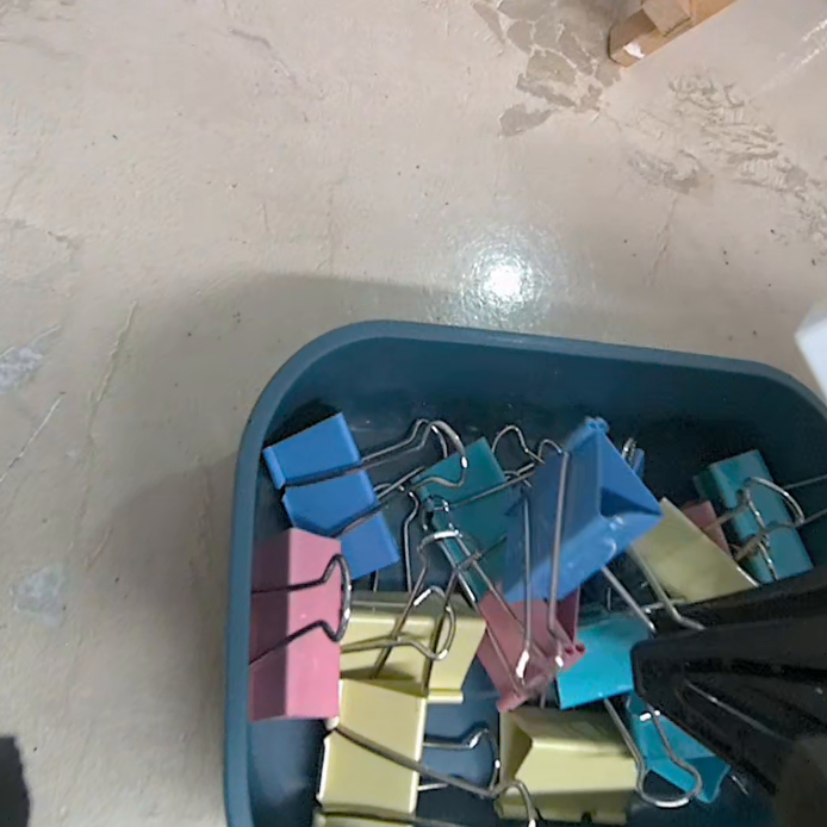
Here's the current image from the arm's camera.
<question>Ignore everything else; how wide is the yellow clip at pixel x=565, y=752? Use meters. No need to be exact. Leave out the unit.</question>
<answer>0.05</answer>
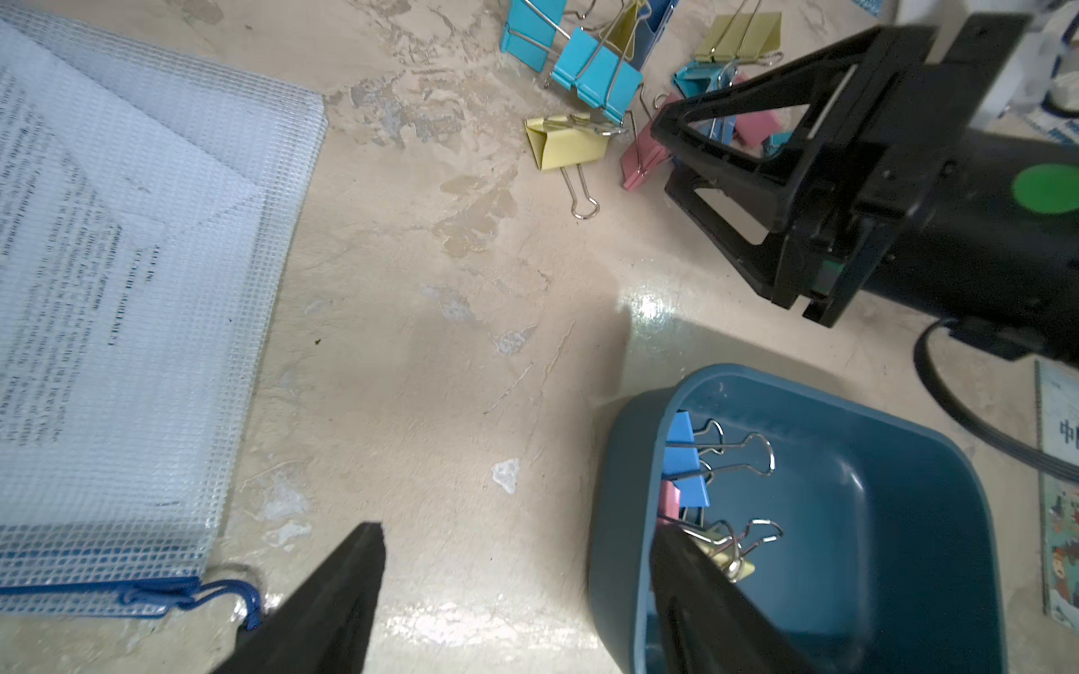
<question>Ignore everything else; how wide is the blue clip at pixel x=608, y=80? Use meters. No need to be exact. Leave out the unit.</question>
<answer>0.03</answer>
